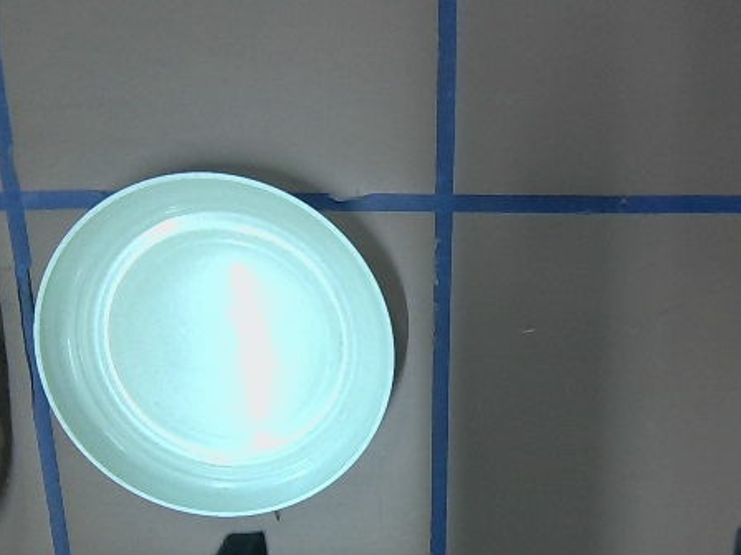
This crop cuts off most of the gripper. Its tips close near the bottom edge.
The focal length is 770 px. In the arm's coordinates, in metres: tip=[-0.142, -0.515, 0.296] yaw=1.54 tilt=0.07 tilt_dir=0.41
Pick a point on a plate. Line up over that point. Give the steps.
Plate: pixel (214, 341)
Going straight down, the gripper lands at: (459, 292)
Offset right in the image ~ -0.142 m
Offset up in the image ~ -0.025 m
Image right, in the arm's axes = (cos(yaw), sin(yaw)) = (cos(1.54), sin(1.54)) = (0.031, 1.000)
Image up, in the arm's axes = (-sin(yaw), cos(yaw)) = (-1.000, 0.031)
Move = offset right * image right + offset up * image up = -0.142 * (0.031, 1.000) + (-0.025) * (-1.000, 0.031) = (0.021, -0.143) m
New position = tip + move = (-0.142, -0.515) + (0.021, -0.143) = (-0.121, -0.658) m
Distance to move = sqrt(0.021**2 + (-0.143)**2) = 0.145 m
Lined up to begin with (within 0.02 m)? 0.145 >= 0.02, so no
